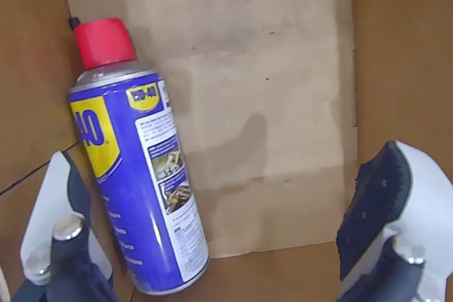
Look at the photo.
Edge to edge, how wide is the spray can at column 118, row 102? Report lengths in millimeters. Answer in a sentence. Width-wise, the spray can at column 118, row 102 comes in at 58 millimeters.
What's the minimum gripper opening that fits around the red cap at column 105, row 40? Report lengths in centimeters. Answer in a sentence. To grasp the red cap at column 105, row 40, the gripper must open about 3.3 centimeters.
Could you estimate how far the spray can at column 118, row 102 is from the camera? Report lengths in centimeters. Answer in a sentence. The spray can at column 118, row 102 appears at a camera distance of 17.2 centimeters.
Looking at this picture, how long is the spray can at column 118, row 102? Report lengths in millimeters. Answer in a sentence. The object referred to as the spray can at column 118, row 102 is roughly 193 millimeters long.
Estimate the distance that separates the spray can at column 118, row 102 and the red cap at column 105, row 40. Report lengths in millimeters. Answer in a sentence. The real-world distance between the spray can at column 118, row 102 and the red cap at column 105, row 40 is approximately 42 millimeters.
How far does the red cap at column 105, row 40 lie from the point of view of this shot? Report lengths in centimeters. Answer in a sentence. Looking through the camera, the red cap at column 105, row 40 is about 17.8 centimeters away.
